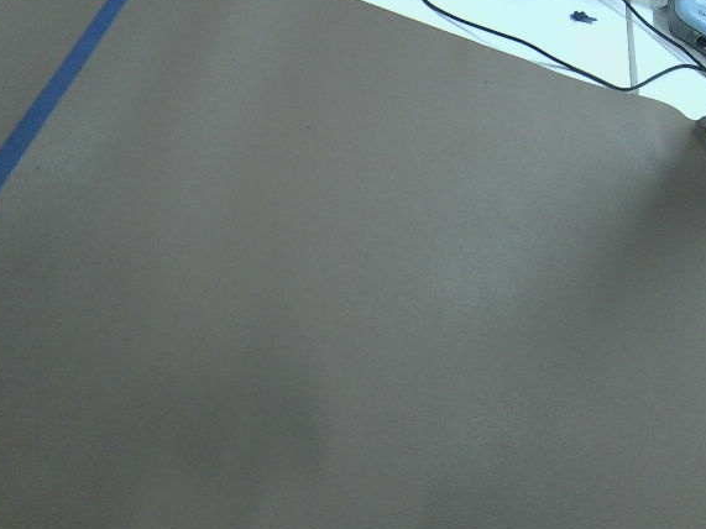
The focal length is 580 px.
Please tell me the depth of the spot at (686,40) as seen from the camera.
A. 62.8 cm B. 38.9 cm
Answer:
A
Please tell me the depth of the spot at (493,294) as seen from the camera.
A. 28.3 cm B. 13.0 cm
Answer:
A
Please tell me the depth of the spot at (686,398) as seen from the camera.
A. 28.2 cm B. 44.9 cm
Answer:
A
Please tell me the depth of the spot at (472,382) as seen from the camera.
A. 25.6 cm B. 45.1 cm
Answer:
A
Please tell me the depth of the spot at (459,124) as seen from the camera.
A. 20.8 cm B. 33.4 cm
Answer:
B
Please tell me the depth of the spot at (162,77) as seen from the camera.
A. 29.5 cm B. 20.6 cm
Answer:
A
